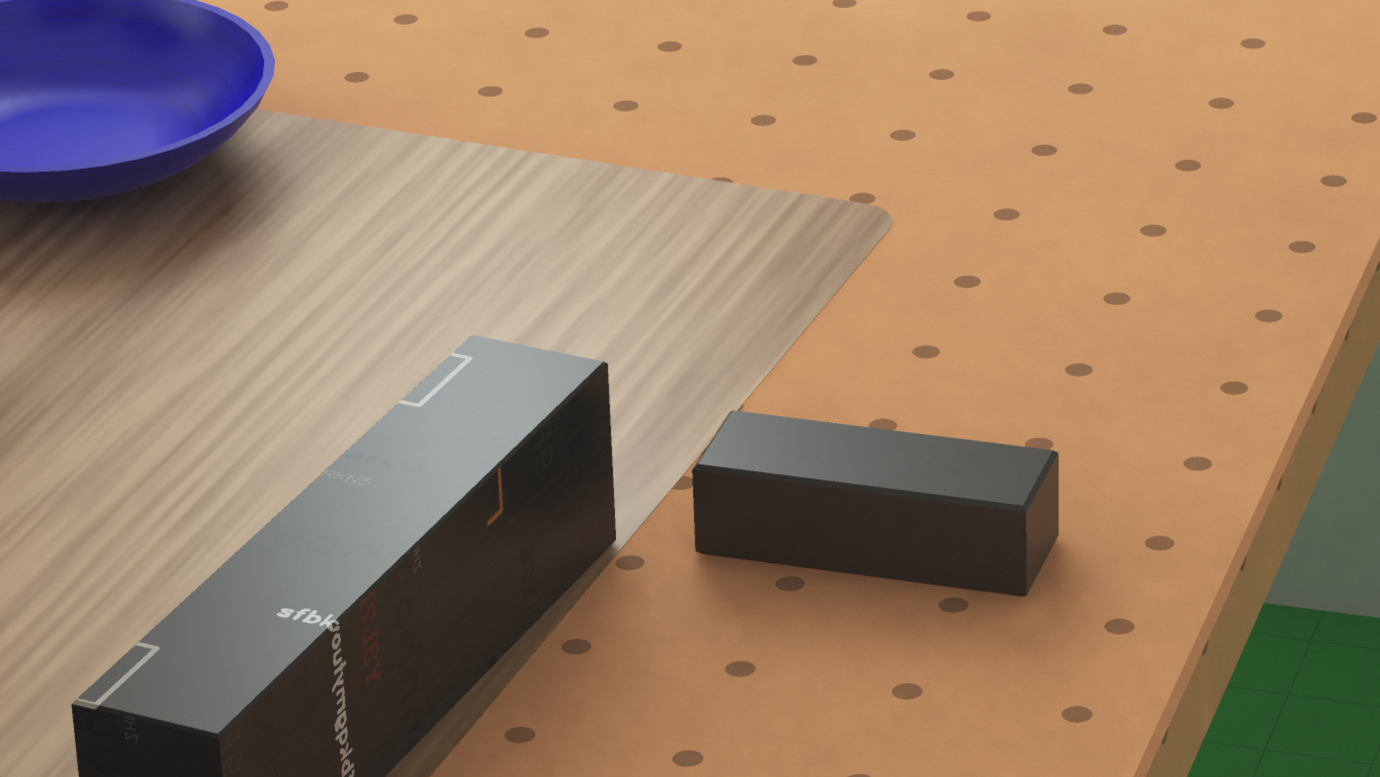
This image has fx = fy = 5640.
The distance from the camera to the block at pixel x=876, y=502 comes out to 1.36m.
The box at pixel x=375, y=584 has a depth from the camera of 1.27m.
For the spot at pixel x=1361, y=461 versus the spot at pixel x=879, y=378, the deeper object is the spot at pixel x=1361, y=461.
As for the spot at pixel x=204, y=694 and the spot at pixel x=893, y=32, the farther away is the spot at pixel x=893, y=32.
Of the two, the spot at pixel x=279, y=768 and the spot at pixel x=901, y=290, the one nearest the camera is the spot at pixel x=279, y=768.
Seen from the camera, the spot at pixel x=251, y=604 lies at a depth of 1.27m.
